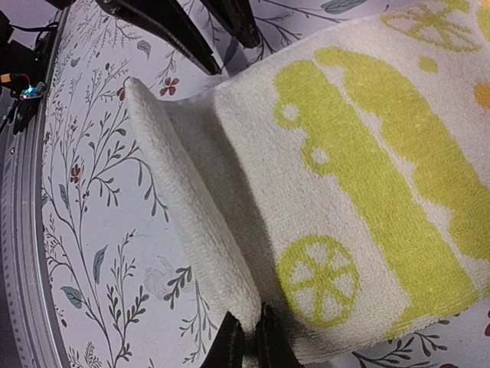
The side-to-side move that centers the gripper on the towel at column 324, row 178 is 2.7 cm to the right.
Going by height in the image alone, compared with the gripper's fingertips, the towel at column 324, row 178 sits higher.
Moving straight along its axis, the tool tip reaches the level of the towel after 2.2 cm.
